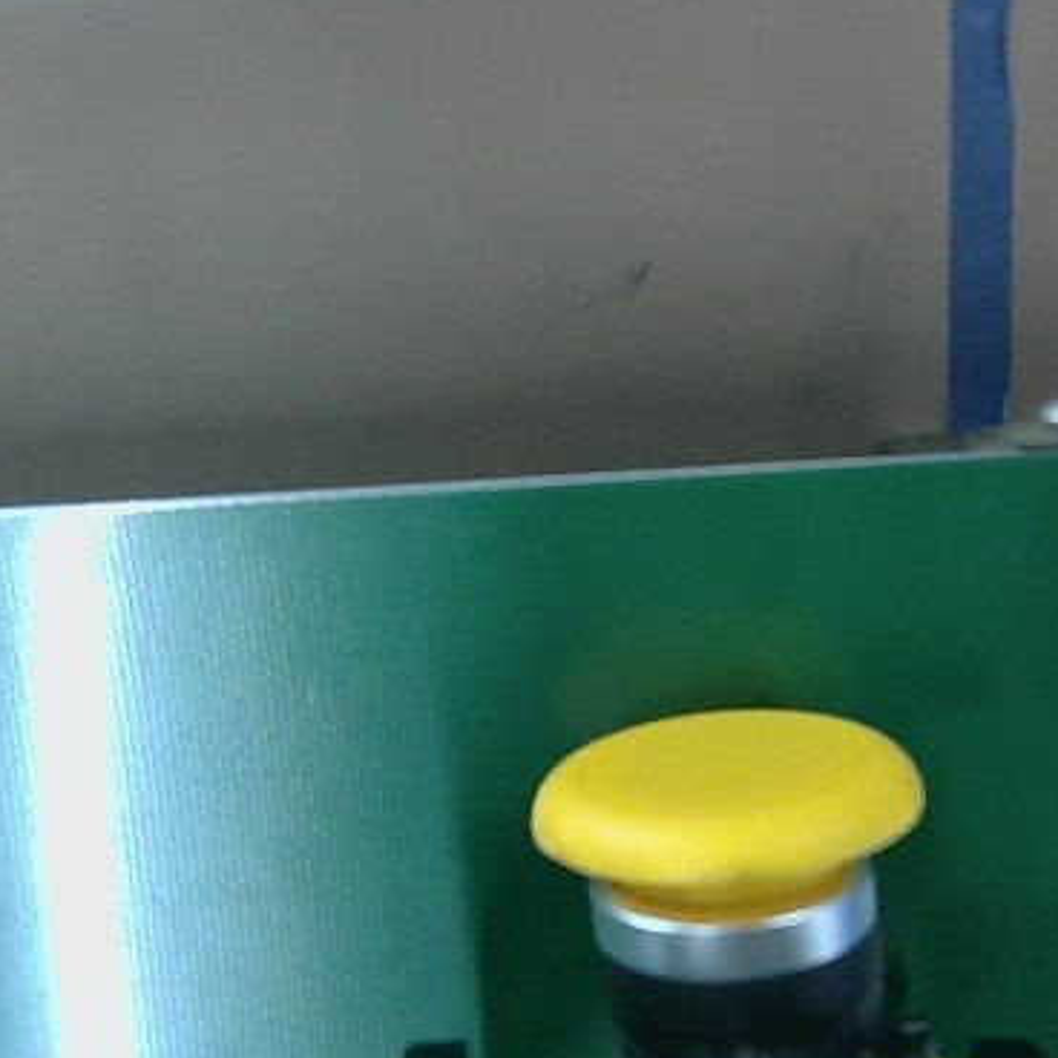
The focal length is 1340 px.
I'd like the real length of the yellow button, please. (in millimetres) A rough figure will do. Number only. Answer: 41
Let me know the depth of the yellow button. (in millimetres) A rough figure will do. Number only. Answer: 137
